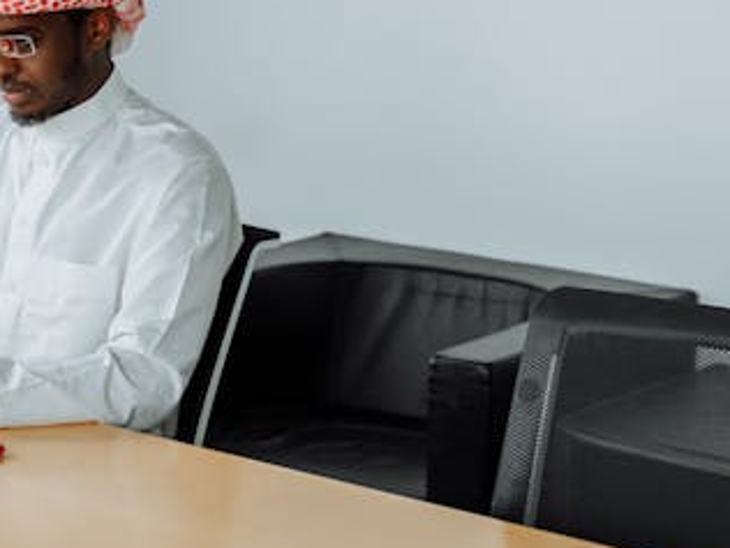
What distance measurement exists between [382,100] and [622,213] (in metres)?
0.65

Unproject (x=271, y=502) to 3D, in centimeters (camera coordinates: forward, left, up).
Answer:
(253, 12, -29)

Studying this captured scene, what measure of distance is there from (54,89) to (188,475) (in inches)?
30.0

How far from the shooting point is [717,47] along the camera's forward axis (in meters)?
4.06

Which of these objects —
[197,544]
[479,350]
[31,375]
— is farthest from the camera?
[479,350]

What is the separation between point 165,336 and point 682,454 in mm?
871

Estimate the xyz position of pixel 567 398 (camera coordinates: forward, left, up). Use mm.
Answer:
(2616, -264, -163)

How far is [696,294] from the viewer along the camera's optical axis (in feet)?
13.6

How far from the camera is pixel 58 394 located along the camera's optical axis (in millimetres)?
2834

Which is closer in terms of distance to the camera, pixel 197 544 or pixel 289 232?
pixel 197 544

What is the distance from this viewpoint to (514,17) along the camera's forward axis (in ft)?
14.2

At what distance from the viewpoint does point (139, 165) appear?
10.4 ft

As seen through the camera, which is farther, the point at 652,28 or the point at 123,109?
the point at 652,28

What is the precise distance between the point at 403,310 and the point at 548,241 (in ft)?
1.15

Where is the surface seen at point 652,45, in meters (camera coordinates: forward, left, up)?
(4.14, -0.59, 0.47)

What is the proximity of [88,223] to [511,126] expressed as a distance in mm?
1418

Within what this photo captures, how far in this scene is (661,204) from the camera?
4175 millimetres

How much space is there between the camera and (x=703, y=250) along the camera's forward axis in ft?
13.6

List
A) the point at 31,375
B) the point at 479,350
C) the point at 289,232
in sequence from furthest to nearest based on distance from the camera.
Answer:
1. the point at 289,232
2. the point at 479,350
3. the point at 31,375

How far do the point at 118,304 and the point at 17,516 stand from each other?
77 cm

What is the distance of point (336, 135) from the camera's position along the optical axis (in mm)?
4614

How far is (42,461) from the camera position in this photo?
2676mm
